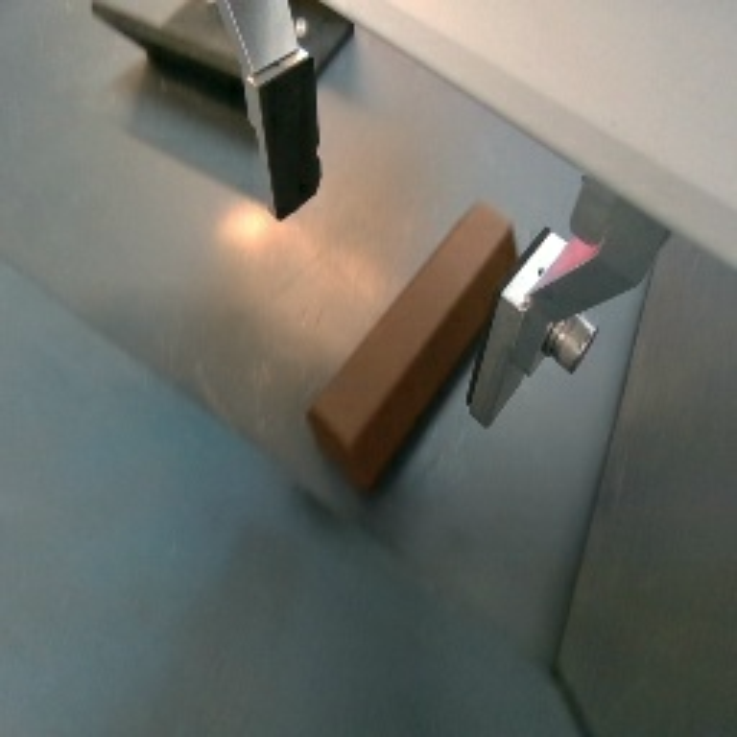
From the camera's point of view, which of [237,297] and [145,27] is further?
[145,27]

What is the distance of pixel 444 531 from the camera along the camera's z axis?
0.165 metres

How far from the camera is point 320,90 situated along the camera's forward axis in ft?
0.911

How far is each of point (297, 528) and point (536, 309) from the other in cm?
8.8

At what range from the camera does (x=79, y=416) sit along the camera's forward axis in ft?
0.484

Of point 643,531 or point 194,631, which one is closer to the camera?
point 194,631

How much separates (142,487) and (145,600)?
0.035 meters

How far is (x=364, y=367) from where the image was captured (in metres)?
0.160

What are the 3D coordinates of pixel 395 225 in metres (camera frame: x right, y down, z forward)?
(0.018, -0.054, 0.228)

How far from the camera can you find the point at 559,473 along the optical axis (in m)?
0.171

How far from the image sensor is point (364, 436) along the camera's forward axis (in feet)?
0.499

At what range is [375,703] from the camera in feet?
0.347

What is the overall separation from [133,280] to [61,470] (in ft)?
0.371

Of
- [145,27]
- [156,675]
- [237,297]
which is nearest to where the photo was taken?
[156,675]

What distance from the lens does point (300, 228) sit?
23.0cm

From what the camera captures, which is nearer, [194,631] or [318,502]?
[194,631]

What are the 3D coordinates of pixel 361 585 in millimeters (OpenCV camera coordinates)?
(0, 49, 136)

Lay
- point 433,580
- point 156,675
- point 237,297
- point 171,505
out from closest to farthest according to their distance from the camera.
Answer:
1. point 156,675
2. point 171,505
3. point 433,580
4. point 237,297

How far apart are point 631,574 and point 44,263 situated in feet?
0.908

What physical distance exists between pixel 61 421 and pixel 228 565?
69 millimetres

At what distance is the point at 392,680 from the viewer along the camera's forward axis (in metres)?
0.113

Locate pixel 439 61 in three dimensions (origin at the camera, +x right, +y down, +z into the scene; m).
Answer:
(0.014, -0.040, 0.077)
